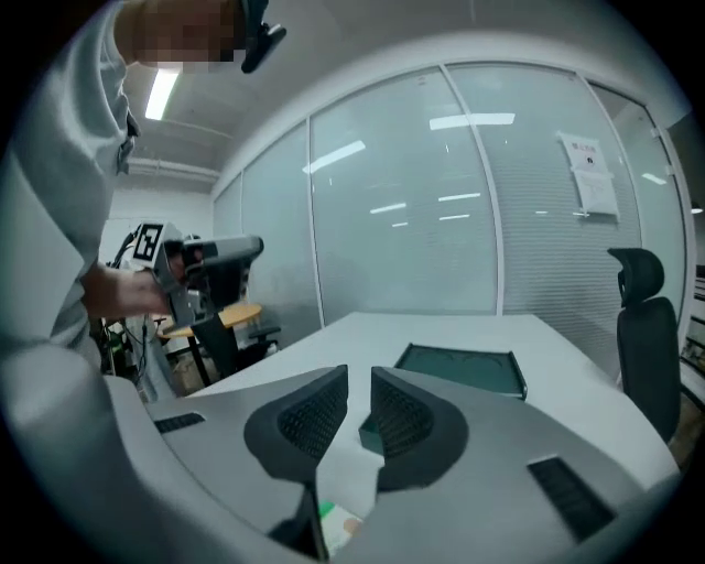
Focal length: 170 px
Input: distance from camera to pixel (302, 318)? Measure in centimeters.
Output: 136.6
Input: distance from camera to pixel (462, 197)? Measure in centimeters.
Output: 70.9
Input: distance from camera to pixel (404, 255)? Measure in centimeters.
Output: 89.7
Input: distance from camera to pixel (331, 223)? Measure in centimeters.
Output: 109.5
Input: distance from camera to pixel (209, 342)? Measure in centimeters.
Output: 57.9
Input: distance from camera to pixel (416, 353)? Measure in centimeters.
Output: 36.5
